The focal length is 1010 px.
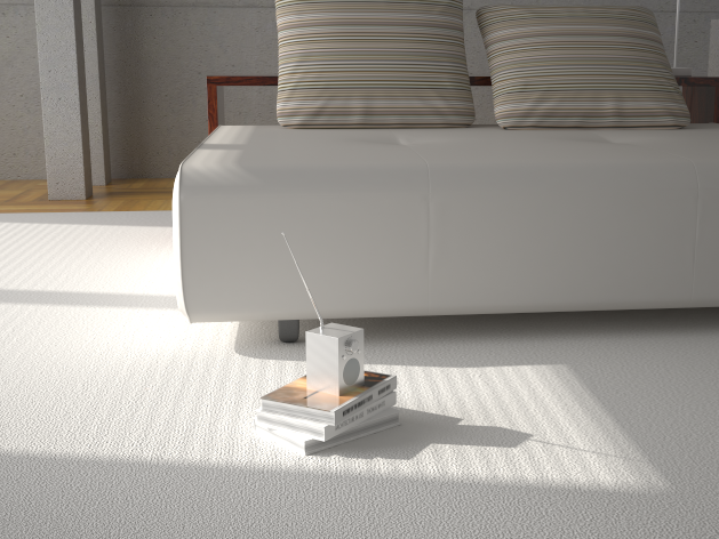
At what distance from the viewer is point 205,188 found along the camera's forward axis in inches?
107

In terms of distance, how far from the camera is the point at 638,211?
9.21 feet

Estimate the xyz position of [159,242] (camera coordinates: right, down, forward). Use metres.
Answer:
(-0.86, -0.12, 4.46)

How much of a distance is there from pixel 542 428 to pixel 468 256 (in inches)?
27.7

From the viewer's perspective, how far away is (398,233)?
2779mm

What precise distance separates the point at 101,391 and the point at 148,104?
14.2 feet

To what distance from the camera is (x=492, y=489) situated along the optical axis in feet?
6.33

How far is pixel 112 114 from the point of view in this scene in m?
6.58

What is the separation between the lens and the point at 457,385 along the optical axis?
253cm

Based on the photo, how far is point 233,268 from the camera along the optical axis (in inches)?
109

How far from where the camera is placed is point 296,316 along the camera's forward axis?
2.83 metres

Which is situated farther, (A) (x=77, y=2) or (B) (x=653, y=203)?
(A) (x=77, y=2)

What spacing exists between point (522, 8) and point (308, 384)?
2522 mm

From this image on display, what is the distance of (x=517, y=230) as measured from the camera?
9.18 feet

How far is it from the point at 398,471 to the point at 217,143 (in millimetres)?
1680

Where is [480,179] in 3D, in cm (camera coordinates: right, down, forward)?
(34, -25, 278)

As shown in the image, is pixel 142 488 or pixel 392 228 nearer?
pixel 142 488

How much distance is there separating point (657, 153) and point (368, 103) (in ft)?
4.29

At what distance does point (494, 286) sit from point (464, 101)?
139 centimetres

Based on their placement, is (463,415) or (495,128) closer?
(463,415)

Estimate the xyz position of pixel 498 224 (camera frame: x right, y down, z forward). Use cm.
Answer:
(39, -13, 279)

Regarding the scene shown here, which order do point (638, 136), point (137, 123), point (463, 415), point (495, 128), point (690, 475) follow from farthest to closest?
point (137, 123) > point (495, 128) > point (638, 136) > point (463, 415) > point (690, 475)

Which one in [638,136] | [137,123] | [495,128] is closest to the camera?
[638,136]
